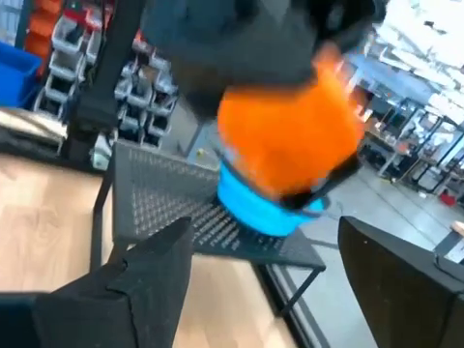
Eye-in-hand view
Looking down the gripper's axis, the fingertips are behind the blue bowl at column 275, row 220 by 28.5 centimeters.
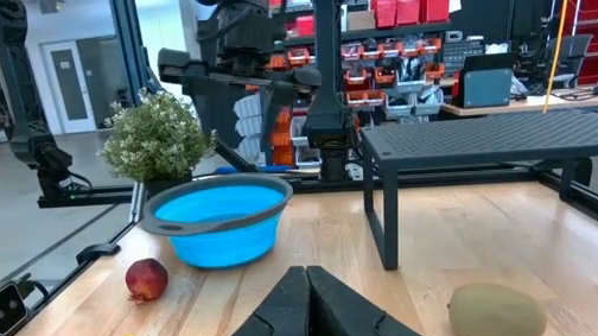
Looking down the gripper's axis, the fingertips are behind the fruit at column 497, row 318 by 16.4 centimeters.
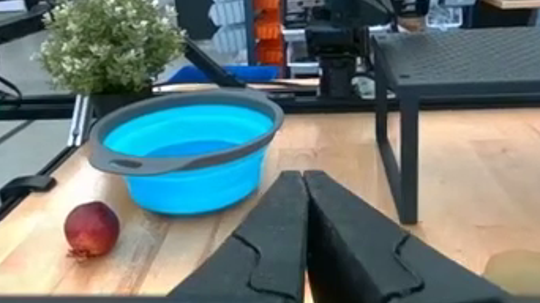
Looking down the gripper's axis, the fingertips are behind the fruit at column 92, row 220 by 28.5 centimeters.
